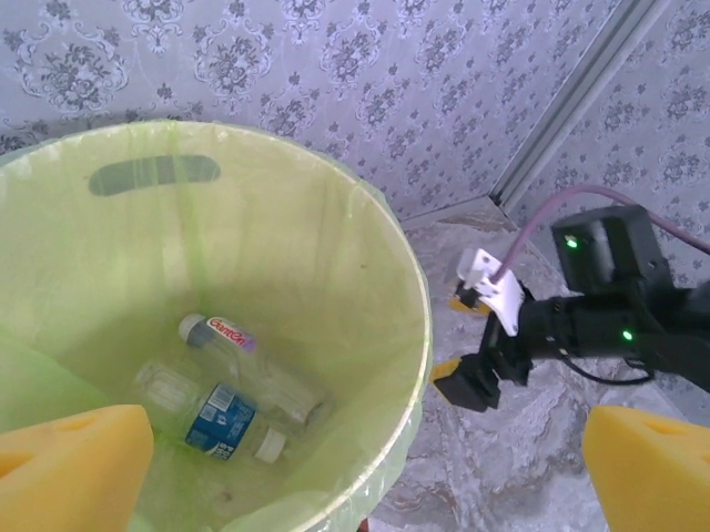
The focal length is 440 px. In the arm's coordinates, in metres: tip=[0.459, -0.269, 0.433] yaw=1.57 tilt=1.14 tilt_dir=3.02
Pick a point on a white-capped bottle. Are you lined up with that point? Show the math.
White-capped bottle: at (286, 396)
Where the gripper would land if it went straight down: (297, 519)
Gap right in the picture ≈ 0.002 m
Gap up in the picture ≈ 0.130 m
Picture right, in the arm's axes = (cos(yaw), sin(yaw)) = (cos(1.57), sin(1.57)) = (0.001, 1.000)
Picture up, in the arm's axes = (-sin(yaw), cos(yaw)) = (-1.000, 0.001)
Move = gap right × picture right + gap up × picture up = 0.002 × (0.001, 1.000) + 0.130 × (-1.000, 0.001) = (-0.130, 0.002) m
Goal = tip + move = (0.459, -0.269) + (-0.130, 0.002) = (0.329, -0.267) m
Length of the move = √((-0.130)² + 0.002²) = 0.130 m
Lined up (within 0.02 m)? 0.130 ≥ 0.02, so no
